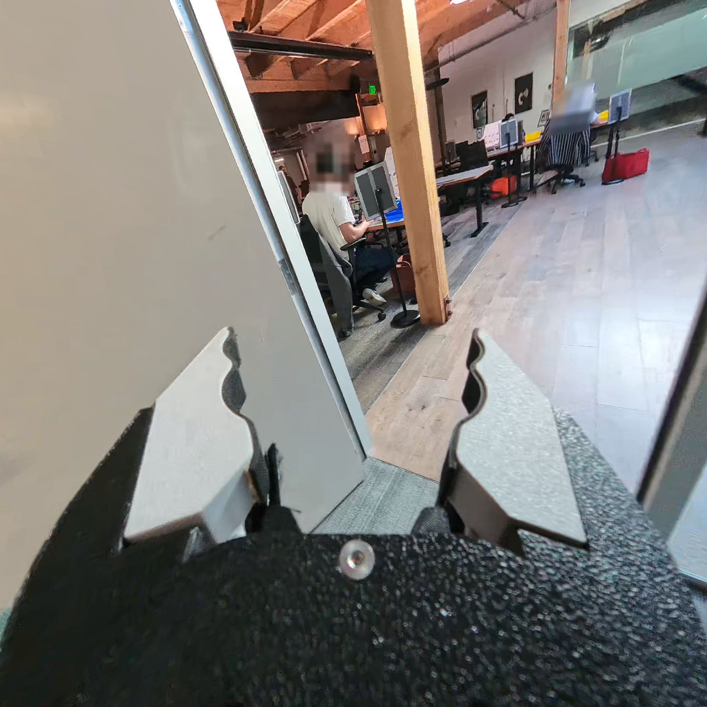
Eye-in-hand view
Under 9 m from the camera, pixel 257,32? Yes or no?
Yes.
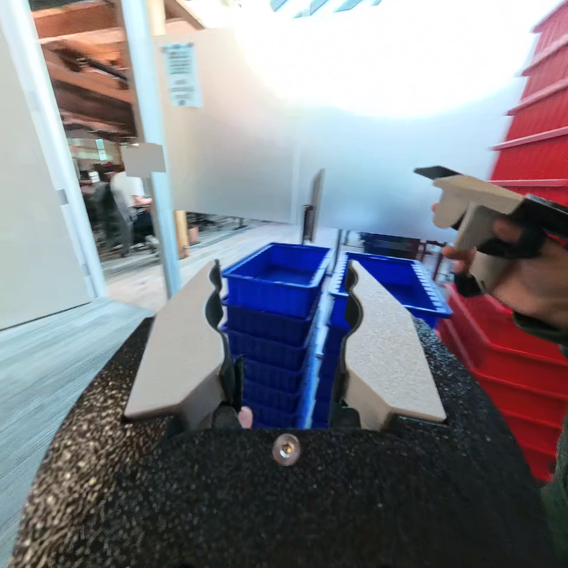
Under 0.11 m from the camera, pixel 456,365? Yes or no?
Yes.
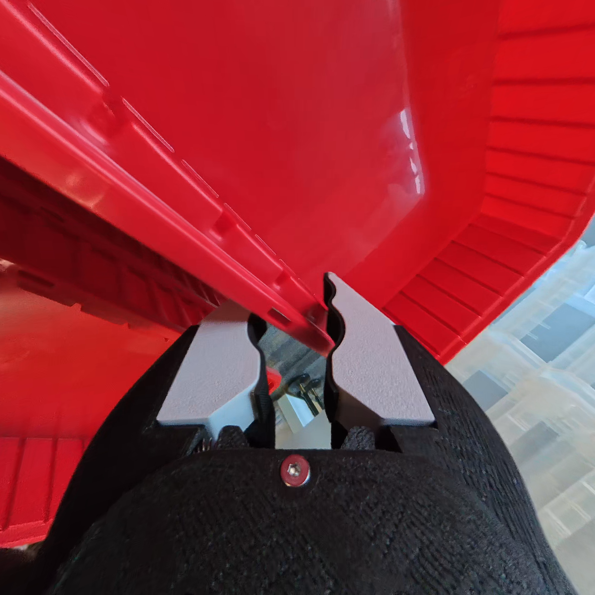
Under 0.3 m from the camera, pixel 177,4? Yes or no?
Yes.
